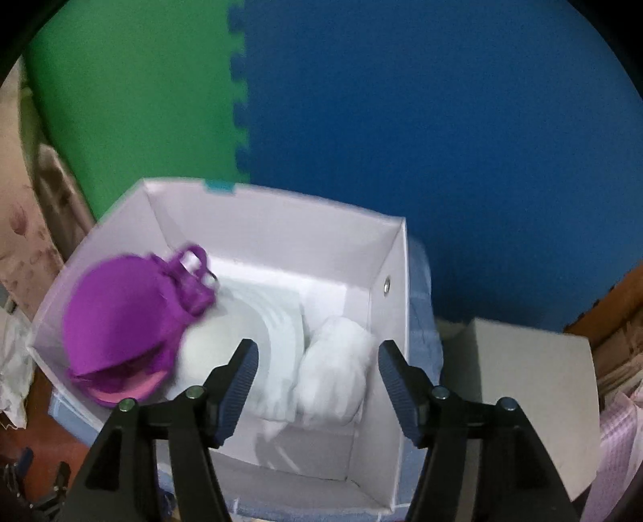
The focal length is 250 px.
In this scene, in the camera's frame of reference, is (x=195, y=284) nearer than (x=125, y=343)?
No

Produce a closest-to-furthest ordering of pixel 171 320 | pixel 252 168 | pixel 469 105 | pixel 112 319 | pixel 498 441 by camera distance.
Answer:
1. pixel 498 441
2. pixel 112 319
3. pixel 171 320
4. pixel 469 105
5. pixel 252 168

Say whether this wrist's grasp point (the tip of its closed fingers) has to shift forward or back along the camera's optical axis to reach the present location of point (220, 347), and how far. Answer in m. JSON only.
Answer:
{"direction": "forward", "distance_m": 0.049}

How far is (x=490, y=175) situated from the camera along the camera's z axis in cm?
26.8

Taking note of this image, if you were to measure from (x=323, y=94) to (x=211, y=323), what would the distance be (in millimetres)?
286

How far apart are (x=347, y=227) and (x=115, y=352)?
0.224 meters

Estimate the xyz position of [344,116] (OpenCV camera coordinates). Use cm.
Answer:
(3.4, -20.5, 26.5)

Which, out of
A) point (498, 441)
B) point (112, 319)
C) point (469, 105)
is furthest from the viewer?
point (469, 105)

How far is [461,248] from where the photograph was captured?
0.386 meters

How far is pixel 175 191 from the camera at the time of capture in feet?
0.765

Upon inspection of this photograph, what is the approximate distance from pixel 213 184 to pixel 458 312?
57.3 centimetres

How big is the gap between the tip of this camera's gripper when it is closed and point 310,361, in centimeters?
7.0

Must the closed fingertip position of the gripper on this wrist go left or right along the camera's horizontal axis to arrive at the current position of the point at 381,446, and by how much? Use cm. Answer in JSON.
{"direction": "right", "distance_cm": 4.0}

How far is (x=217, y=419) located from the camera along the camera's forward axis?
2.54 inches

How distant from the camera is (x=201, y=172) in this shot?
36.9cm

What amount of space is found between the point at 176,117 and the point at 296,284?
13.08 inches

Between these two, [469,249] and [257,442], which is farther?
[469,249]

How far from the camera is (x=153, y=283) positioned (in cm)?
17.1

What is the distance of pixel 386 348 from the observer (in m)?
0.107

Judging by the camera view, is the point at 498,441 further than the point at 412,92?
No

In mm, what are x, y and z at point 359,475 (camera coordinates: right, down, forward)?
(34, 159, 150)

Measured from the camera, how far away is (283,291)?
0.880 feet

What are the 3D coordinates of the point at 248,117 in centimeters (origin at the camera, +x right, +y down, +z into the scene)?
(-9.7, -22.7, 28.7)

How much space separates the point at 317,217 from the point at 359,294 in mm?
113

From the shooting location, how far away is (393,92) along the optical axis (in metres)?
0.223

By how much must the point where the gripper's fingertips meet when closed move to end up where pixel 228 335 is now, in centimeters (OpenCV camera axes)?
(-7.3, 1.0, 5.8)

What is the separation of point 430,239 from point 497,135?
8.44 inches
